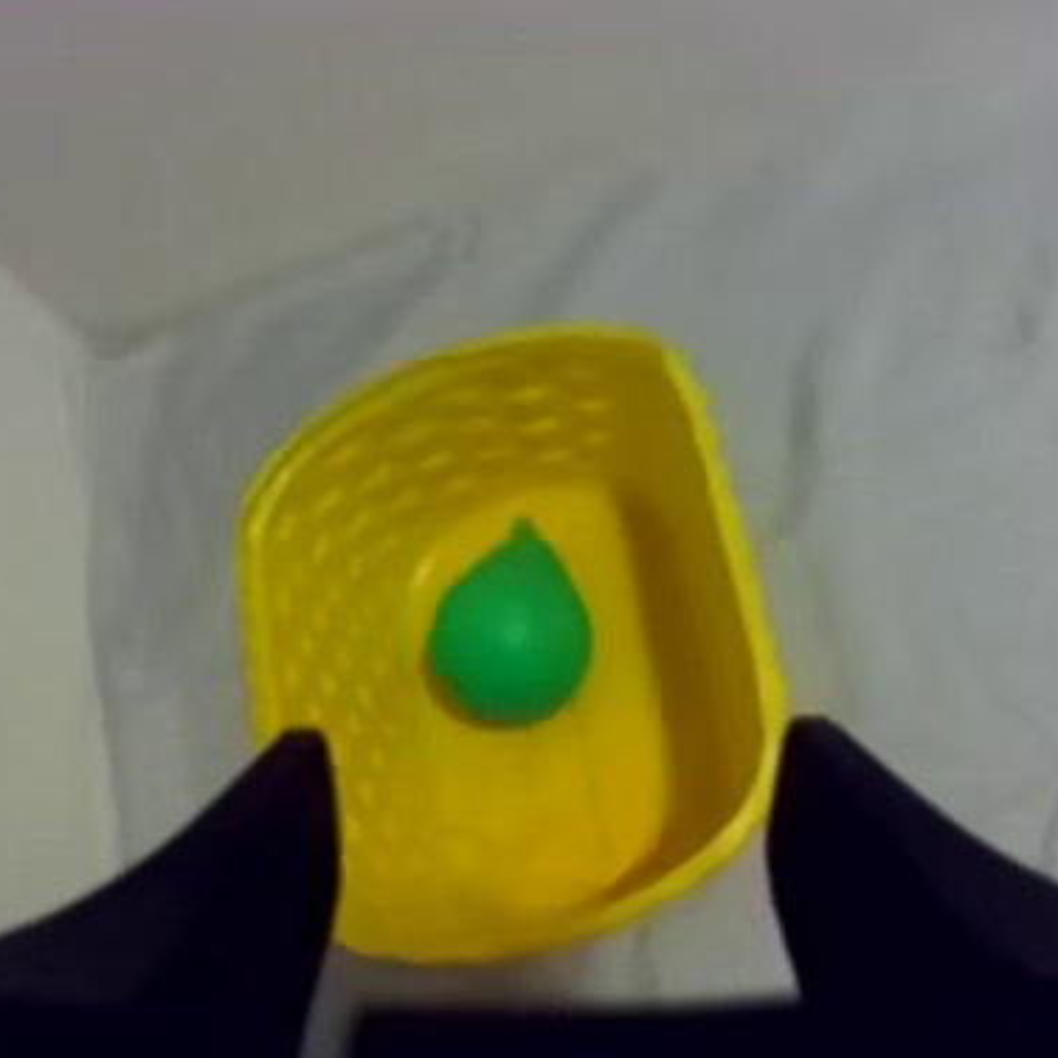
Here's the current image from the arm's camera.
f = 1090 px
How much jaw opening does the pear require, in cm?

roughly 6.7 cm

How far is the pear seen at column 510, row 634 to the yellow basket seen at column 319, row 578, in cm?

roughly 11.1 cm

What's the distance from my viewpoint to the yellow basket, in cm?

roughly 48.0 cm

